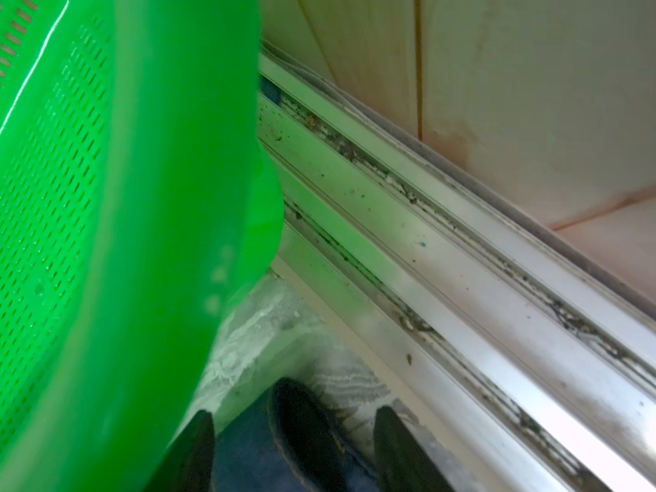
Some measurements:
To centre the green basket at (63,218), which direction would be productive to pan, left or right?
Left.

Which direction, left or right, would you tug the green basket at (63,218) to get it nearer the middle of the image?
Right.

